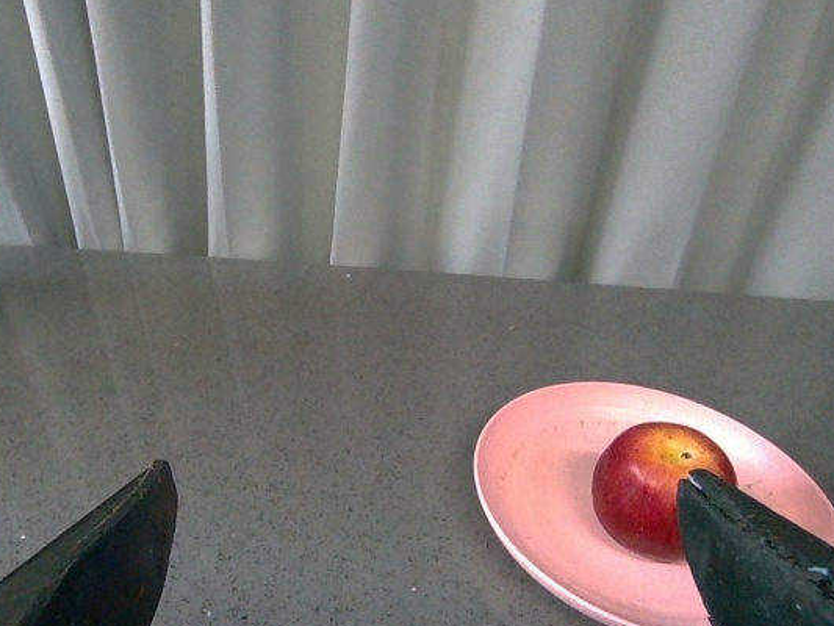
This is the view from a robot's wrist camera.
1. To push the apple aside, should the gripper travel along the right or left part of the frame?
Right.
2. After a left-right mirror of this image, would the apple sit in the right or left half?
Left.
